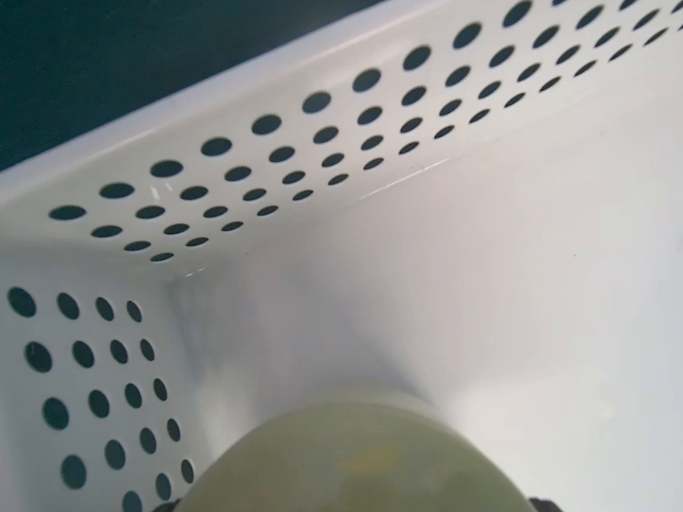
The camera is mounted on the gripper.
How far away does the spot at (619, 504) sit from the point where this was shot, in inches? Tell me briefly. The camera sees the spot at (619, 504) at a depth of 5.6 in.
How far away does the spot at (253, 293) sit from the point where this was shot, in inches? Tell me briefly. The camera sees the spot at (253, 293) at a depth of 6.6 in.
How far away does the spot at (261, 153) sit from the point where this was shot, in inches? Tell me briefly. The camera sees the spot at (261, 153) at a depth of 4.7 in.
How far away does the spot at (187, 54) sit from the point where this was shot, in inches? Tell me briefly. The camera sees the spot at (187, 54) at a depth of 7.7 in.
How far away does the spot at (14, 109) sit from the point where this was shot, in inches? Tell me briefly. The camera sees the spot at (14, 109) at a depth of 7.9 in.
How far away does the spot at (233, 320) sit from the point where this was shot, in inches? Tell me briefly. The camera sees the spot at (233, 320) at a depth of 6.6 in.
